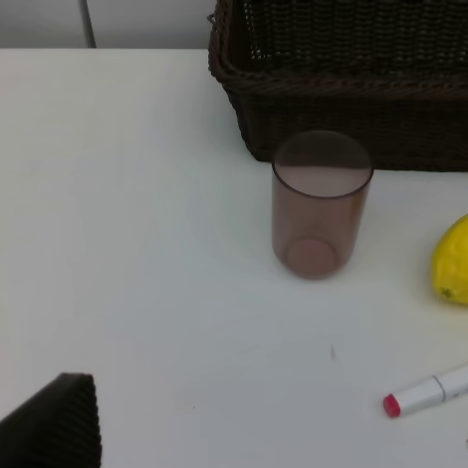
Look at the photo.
> Where along the depth axis is the cup located at [322, 203], counting from the camera (mm)? Leave out the unit.
380
> How wide should I open the fingers to get around the cup located at [322, 203] (mm)? Leave out the unit.
62
> how big is the cup located at [322, 203] lengthwise
Answer in mm. Leave out the unit.
110
